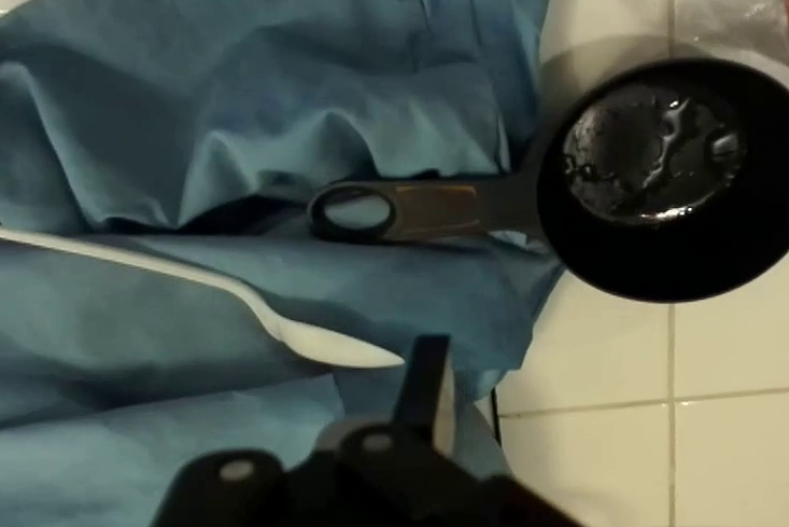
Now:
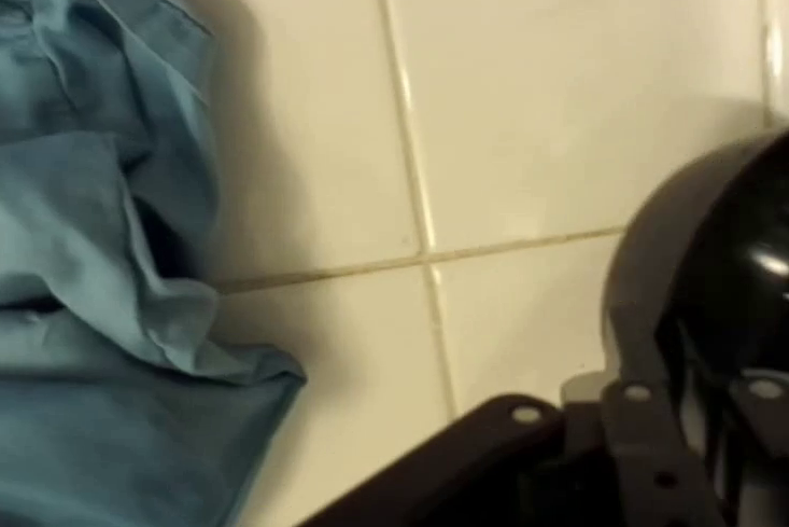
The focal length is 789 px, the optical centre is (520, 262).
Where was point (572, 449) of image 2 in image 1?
on the gripper
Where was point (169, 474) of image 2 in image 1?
[508, 318]
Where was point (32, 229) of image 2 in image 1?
[449, 140]
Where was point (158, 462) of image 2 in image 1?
[503, 310]
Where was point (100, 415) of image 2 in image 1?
[472, 274]
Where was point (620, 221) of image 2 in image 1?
out of view
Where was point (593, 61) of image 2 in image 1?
out of view
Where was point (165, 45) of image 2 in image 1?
out of view
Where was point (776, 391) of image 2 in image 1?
on the gripper
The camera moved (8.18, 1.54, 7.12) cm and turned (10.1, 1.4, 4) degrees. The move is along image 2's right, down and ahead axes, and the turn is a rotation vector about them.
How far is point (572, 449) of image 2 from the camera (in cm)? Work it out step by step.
Same point in image 1: it moves with the camera, so can't triangulate
Depth by eye ≈ 12.0 cm
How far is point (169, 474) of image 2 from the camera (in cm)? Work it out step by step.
Same point in image 1: (508, 318)
Lens distortion: small
Corrected for the turn = (508, 318) rotated by (-10.1, -1.4, -4) degrees = (497, 462)
Parallax in x = 497 - 169 = 328 px
Pixels from centre = 497 - 520 = -23 px
Depth = (focal length * move right - pixels from centre * move ahead) / parallax = (789 * 8.18 - (-23) * 7.12) / 328 = (6454.02 - (-163.76)) / 328 = 6617.78 / 328 = 20.2 cm
